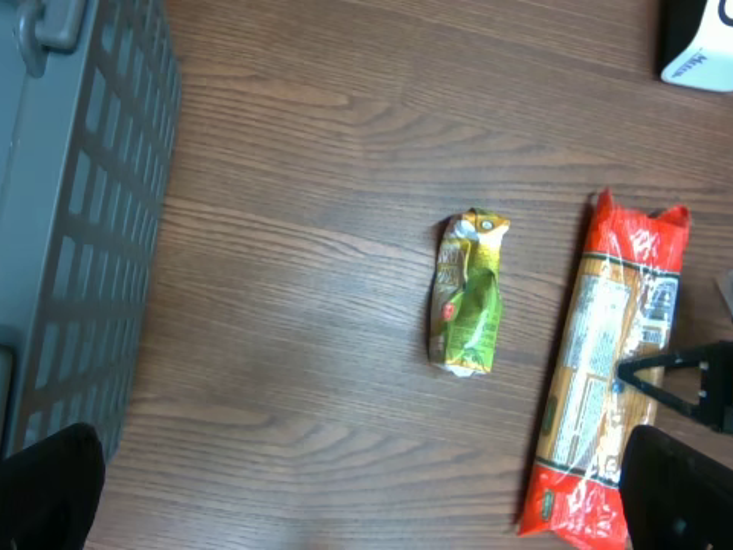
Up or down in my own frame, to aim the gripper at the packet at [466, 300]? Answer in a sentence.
In the gripper's own frame, pointing straight at the packet at [466, 300] requires the gripper to move down.
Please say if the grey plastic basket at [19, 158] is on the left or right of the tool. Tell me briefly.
Left for the grey plastic basket at [19, 158].
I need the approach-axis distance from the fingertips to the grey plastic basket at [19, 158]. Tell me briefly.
Still 107 mm.
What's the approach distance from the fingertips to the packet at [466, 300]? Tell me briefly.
The packet at [466, 300]: 275 mm.
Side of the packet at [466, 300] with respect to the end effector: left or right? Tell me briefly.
Right, I think.
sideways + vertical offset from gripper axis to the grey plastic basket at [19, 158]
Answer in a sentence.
It's 121 mm left and 33 mm up in the gripper's frame.
